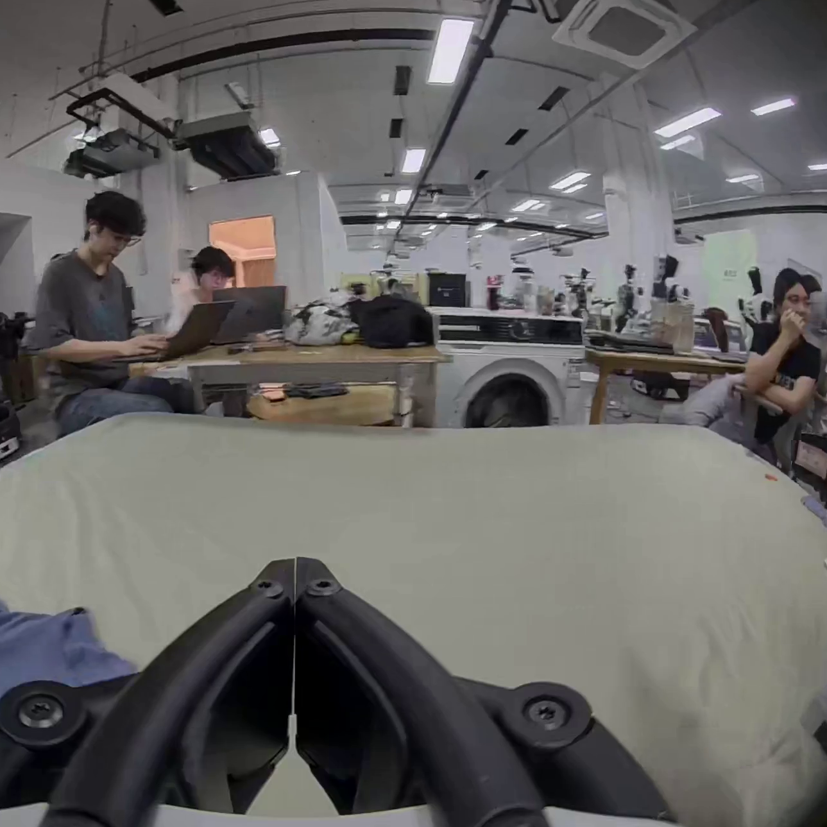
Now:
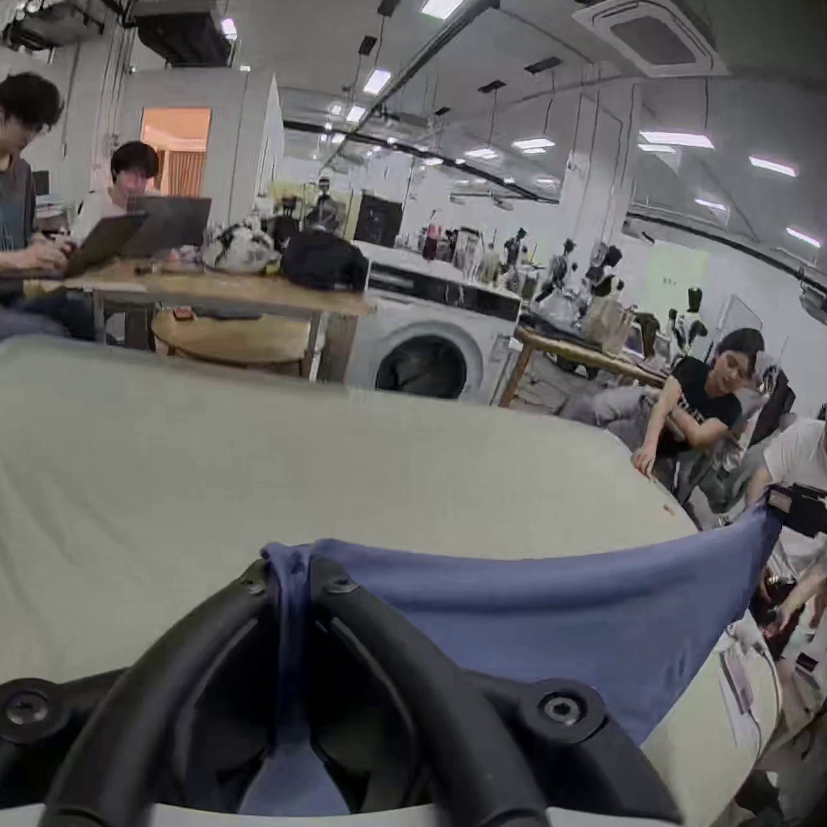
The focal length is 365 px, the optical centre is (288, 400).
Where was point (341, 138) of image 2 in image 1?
[396, 223]
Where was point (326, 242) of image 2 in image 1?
[393, 304]
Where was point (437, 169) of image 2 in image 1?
[492, 233]
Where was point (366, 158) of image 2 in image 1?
[424, 238]
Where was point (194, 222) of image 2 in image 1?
[274, 308]
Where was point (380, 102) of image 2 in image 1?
[422, 179]
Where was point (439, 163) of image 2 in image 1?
[492, 226]
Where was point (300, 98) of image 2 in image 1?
[350, 192]
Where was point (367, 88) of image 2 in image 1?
[407, 168]
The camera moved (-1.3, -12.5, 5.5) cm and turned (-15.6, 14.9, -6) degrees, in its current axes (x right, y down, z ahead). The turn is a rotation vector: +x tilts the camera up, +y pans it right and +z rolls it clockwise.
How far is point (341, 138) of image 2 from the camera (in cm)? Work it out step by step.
Match in image 1: (396, 223)
Lens distortion: too large to triangulate
Estimated depth ~ 626.9 cm
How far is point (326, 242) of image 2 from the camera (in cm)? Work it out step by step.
Match in image 1: (393, 304)
Lens distortion: too large to triangulate
Estimated depth ~ 100.3 cm
